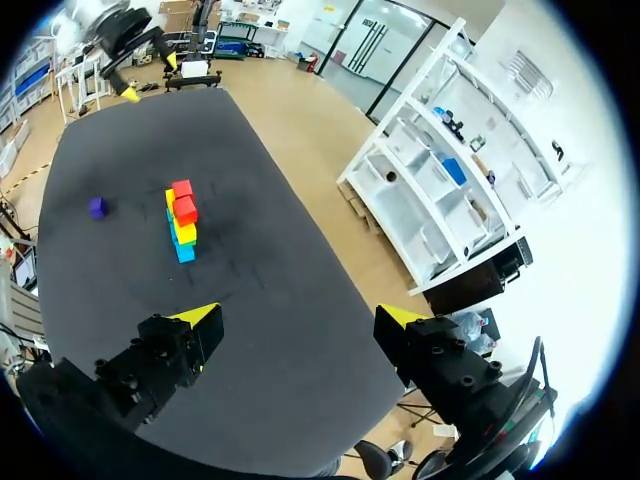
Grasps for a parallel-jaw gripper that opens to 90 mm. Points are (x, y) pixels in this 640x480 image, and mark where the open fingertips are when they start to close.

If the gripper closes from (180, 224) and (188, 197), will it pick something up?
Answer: No

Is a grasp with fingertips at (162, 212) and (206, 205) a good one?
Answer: Yes

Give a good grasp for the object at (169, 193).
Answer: [[167, 214], [201, 207]]

